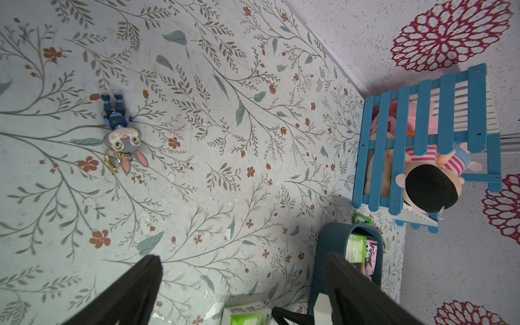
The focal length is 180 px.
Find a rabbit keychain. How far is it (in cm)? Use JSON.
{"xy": [122, 141], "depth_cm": 18.7}
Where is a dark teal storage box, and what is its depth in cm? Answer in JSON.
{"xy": [334, 233], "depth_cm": 36.5}
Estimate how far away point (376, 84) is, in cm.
54.9
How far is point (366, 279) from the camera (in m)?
0.076
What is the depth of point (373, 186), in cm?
44.9
